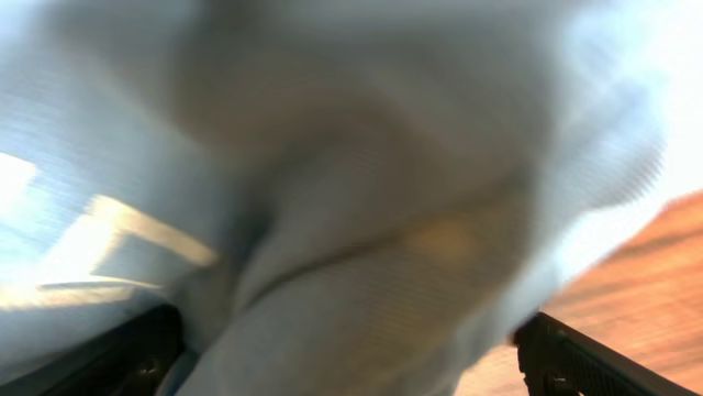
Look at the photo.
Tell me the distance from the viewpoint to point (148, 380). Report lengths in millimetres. It's roughly 82mm from the lens.
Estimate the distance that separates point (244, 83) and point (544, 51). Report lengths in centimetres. Just about 6.1cm.
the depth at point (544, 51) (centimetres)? 7.1cm from the camera.
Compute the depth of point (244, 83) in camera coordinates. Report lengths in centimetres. That's 7.3cm.
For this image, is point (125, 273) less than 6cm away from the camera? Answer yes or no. No.
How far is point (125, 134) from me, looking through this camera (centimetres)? Approximately 7.6cm.
